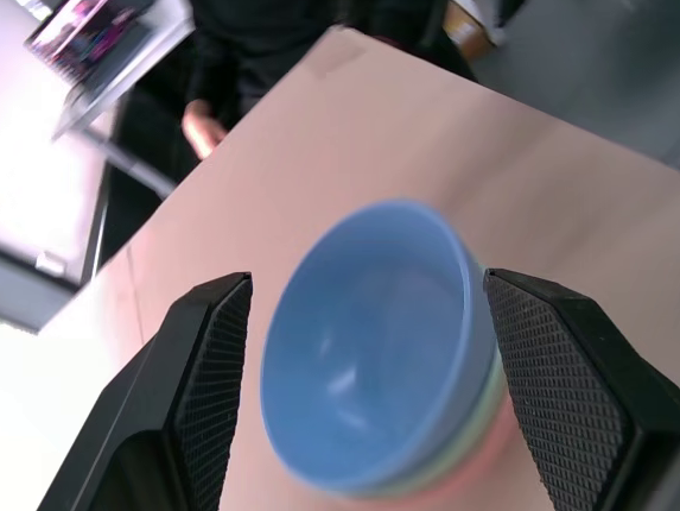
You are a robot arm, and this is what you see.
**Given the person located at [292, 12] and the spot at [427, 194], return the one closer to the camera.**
the spot at [427, 194]

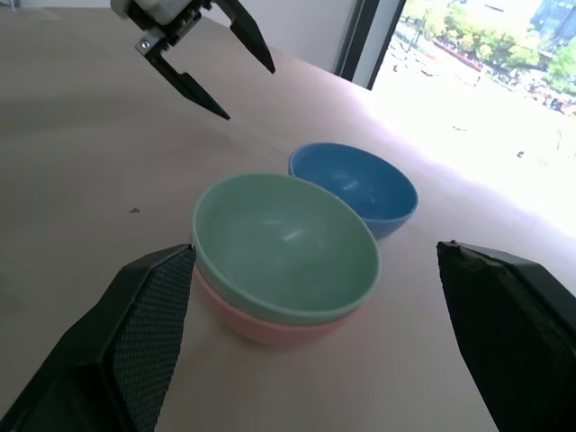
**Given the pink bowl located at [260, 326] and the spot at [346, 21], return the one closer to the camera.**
the pink bowl located at [260, 326]

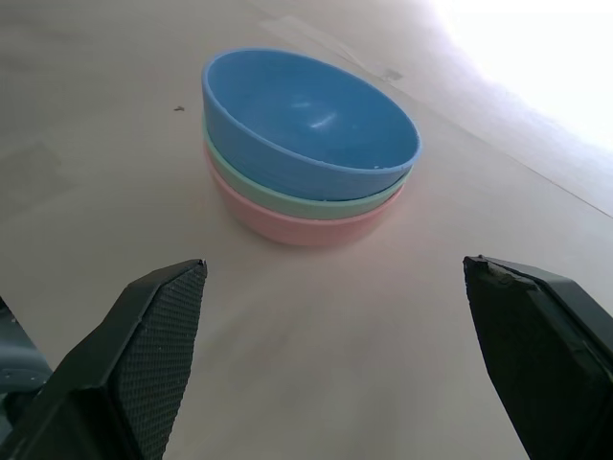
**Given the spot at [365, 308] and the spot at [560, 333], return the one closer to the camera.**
the spot at [560, 333]

